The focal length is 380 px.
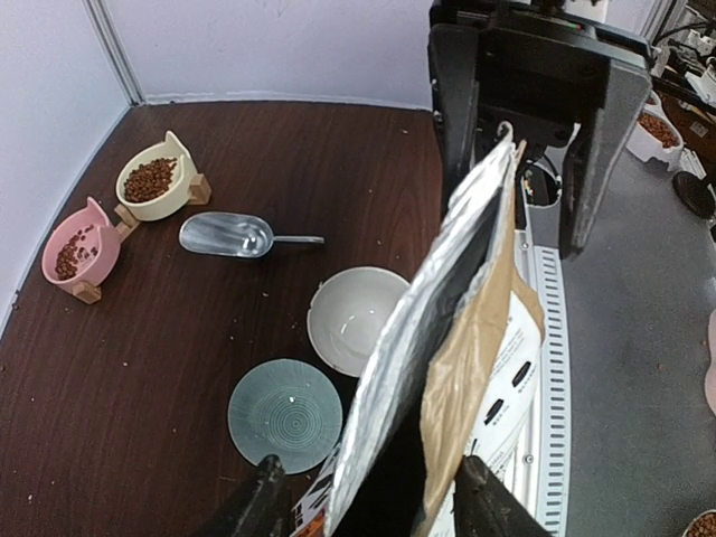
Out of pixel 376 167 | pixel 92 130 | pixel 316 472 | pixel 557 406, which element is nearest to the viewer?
pixel 316 472

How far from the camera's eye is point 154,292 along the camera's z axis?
447mm

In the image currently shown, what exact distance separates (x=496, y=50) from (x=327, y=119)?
525 millimetres

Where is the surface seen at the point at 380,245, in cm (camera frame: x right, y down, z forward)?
(1.7, -4.4, 48.1)

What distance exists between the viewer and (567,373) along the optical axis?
398mm

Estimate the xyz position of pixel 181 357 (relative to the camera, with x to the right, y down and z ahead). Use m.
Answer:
(-0.222, 0.092, 0.406)

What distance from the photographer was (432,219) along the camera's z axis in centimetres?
50.2

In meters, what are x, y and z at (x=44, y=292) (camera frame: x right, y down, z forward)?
(-0.511, 0.020, 0.444)

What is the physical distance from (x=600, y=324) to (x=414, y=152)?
0.372 meters

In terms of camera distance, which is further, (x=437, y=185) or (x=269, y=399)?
(x=437, y=185)

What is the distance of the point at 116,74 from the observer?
61.1cm

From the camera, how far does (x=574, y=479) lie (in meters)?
0.338

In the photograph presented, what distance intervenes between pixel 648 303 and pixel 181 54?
37.02 inches

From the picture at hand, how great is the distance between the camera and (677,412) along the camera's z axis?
36.4cm

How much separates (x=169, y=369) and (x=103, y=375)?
0.103 m

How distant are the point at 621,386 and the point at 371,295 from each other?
1.100ft

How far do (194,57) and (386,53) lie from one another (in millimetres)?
390

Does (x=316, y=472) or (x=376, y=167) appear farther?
(x=376, y=167)

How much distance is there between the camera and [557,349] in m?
0.412

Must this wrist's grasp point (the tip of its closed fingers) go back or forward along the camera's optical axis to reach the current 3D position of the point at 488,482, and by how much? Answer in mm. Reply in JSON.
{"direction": "back", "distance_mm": 18}

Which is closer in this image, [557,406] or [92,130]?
[557,406]

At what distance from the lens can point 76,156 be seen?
56.5 cm

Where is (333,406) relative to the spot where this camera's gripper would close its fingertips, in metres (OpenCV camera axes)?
(-0.034, 0.068, 0.253)

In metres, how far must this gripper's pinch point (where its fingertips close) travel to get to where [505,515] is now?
0.041

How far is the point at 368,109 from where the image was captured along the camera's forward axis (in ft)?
2.027

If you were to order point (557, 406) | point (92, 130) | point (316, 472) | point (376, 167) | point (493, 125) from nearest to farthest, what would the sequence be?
1. point (493, 125)
2. point (316, 472)
3. point (557, 406)
4. point (376, 167)
5. point (92, 130)

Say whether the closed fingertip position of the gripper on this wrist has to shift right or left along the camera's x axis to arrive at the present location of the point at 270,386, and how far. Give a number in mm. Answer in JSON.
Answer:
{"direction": "left", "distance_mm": 98}
